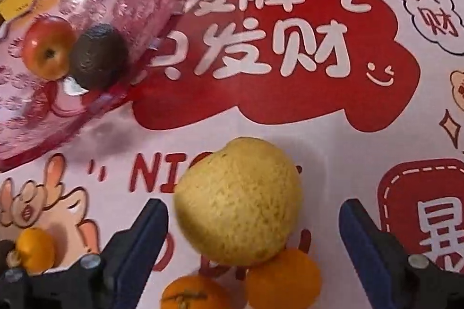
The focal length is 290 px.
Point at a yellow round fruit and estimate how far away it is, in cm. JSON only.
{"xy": [237, 202], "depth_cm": 11.6}
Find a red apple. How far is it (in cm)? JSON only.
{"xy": [48, 40], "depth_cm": 22.7}
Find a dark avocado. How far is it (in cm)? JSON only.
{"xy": [98, 57], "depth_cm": 20.6}
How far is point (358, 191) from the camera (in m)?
0.18
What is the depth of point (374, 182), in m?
0.18
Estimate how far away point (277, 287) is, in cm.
12.4
